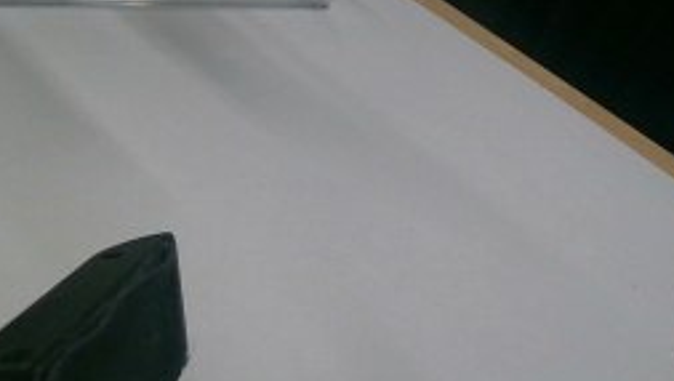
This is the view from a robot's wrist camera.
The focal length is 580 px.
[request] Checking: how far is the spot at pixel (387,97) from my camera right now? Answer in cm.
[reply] about 36.4 cm
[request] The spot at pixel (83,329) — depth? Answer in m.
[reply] about 0.067 m
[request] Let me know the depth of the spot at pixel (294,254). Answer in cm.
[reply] about 23.5 cm
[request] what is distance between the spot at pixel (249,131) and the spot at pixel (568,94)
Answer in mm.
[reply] about 353 mm
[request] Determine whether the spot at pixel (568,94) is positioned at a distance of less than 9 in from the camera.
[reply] no
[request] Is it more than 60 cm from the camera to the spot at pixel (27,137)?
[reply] no
